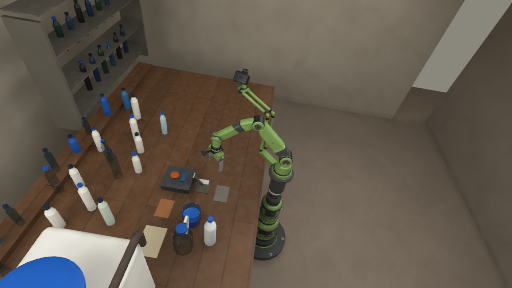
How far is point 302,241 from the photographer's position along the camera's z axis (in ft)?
8.286

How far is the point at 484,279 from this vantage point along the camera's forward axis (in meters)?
2.489

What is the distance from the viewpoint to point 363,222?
9.018 ft

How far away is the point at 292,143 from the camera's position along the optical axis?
3.416 metres

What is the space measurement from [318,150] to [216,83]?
1.469 metres

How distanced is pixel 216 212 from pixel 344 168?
6.352ft

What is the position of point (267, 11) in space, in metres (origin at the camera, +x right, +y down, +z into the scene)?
(0.133, -1.527, 3.204)

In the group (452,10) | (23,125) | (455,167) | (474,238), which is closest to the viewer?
(23,125)

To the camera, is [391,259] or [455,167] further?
[455,167]

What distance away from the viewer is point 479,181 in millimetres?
2944

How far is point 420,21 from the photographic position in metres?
3.090

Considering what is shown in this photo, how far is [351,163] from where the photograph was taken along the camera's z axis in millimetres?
3302

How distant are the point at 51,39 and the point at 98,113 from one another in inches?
23.38

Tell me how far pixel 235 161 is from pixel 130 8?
1.895 metres

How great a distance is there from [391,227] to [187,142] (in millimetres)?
2132

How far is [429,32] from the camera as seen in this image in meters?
3.159

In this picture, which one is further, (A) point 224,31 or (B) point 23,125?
(A) point 224,31

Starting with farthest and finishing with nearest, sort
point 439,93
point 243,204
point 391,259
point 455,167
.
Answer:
1. point 439,93
2. point 455,167
3. point 391,259
4. point 243,204

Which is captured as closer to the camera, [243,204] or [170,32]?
[243,204]

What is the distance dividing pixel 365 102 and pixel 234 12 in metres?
2.128

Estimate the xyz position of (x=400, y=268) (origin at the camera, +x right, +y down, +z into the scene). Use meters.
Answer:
(1.280, 1.103, 2.463)

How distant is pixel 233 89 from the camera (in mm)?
2772

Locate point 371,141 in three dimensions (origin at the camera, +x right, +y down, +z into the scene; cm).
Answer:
(150.9, -3.3, 363.1)
